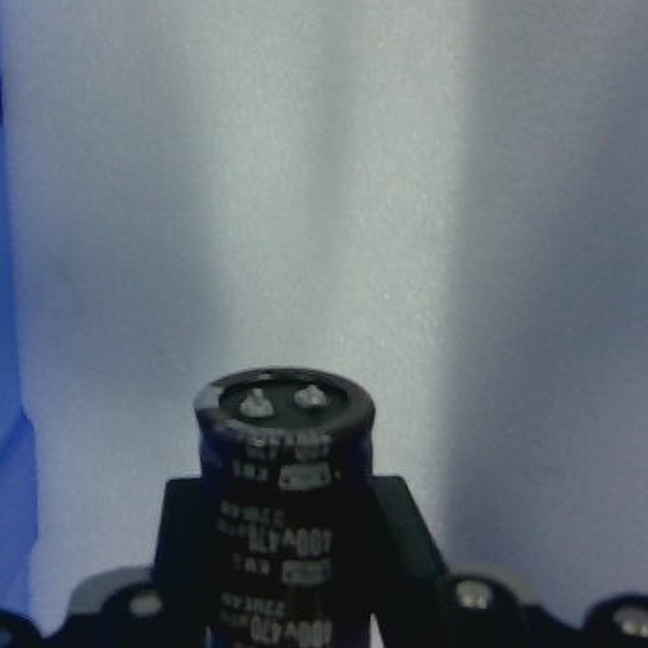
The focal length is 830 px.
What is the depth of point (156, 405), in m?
0.22
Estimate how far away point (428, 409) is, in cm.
21.8
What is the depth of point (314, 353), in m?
0.22
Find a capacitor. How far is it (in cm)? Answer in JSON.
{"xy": [283, 446], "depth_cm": 12.6}
